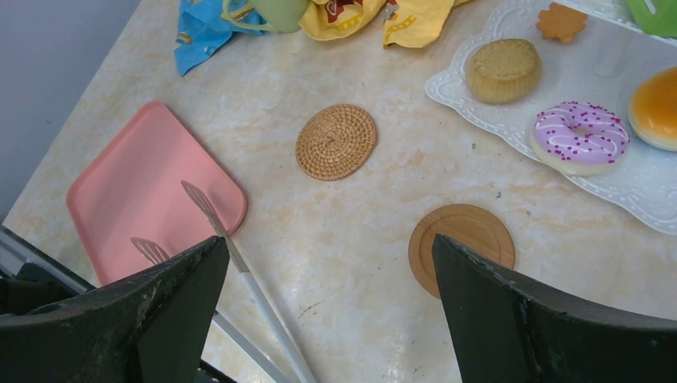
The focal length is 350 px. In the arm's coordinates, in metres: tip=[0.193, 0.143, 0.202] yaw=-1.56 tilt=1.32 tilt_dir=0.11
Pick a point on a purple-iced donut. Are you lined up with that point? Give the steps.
Purple-iced donut: pixel (579, 136)
Spot straight below the gripper: (409, 299)
Offset right in the picture ≈ 0.150 m
Offset up in the picture ≈ 0.107 m
Picture right, in the arm's axes = (cos(yaw), sin(yaw)) = (cos(-1.56), sin(-1.56)) = (0.011, -1.000)
Picture up, in the arm's axes = (-sin(yaw), cos(yaw)) = (1.000, 0.011)
Move = offset right × picture right + offset up × picture up = 0.150 × (0.011, -1.000) + 0.107 × (1.000, 0.011) = (0.109, -0.149) m
New position = tip + move = (0.193, 0.143) + (0.109, -0.149) = (0.302, -0.006) m
Length of the move = √(0.109² + (-0.149)²) = 0.185 m
Lined up (within 0.02 m)? 0.185 ≥ 0.02, so no
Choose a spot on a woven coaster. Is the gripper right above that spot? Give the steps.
Woven coaster: pixel (337, 137)
Spot straight below the gripper: (409, 299)
Offset right in the picture ≈ -0.067 m
Offset up in the picture ≈ 0.185 m
Picture right, in the arm's axes = (cos(yaw), sin(yaw)) = (cos(-1.56), sin(-1.56)) = (0.011, -1.000)
Picture up, in the arm's axes = (-sin(yaw), cos(yaw)) = (1.000, 0.011)
Move = offset right × picture right + offset up × picture up = -0.067 × (0.011, -1.000) + 0.185 × (1.000, 0.011) = (0.184, 0.069) m
New position = tip + move = (0.193, 0.143) + (0.184, 0.069) = (0.377, 0.212) m
Length of the move = √(0.184² + 0.069²) = 0.197 m
Lined up (within 0.02 m)? 0.197 ≥ 0.02, so no
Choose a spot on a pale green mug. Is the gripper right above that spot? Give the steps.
Pale green mug: pixel (285, 19)
Spot straight below the gripper: (409, 299)
Offset right in the picture ≈ -0.134 m
Offset up in the picture ≈ 0.376 m
Picture right, in the arm's axes = (cos(yaw), sin(yaw)) = (cos(-1.56), sin(-1.56)) = (0.011, -1.000)
Picture up, in the arm's axes = (-sin(yaw), cos(yaw)) = (1.000, 0.011)
Move = offset right × picture right + offset up × picture up = -0.134 × (0.011, -1.000) + 0.376 × (1.000, 0.011) = (0.375, 0.138) m
New position = tip + move = (0.193, 0.143) + (0.375, 0.138) = (0.568, 0.281) m
Length of the move = √(0.375² + 0.138²) = 0.400 m
Lined up (within 0.02 m)? 0.400 ≥ 0.02, so no
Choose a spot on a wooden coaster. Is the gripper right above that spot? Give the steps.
Wooden coaster: pixel (459, 221)
Spot straight below the gripper: (409, 299)
Offset right in the picture ≈ 0.053 m
Offset up in the picture ≈ 0.066 m
Picture right, in the arm's axes = (cos(yaw), sin(yaw)) = (cos(-1.56), sin(-1.56)) = (0.011, -1.000)
Picture up, in the arm's axes = (-sin(yaw), cos(yaw)) = (1.000, 0.011)
Move = offset right × picture right + offset up × picture up = 0.053 × (0.011, -1.000) + 0.066 × (1.000, 0.011) = (0.067, -0.052) m
New position = tip + move = (0.193, 0.143) + (0.067, -0.052) = (0.260, 0.091) m
Length of the move = √(0.067² + (-0.052)²) = 0.085 m
Lined up (within 0.02 m)? 0.085 ≥ 0.02, so no
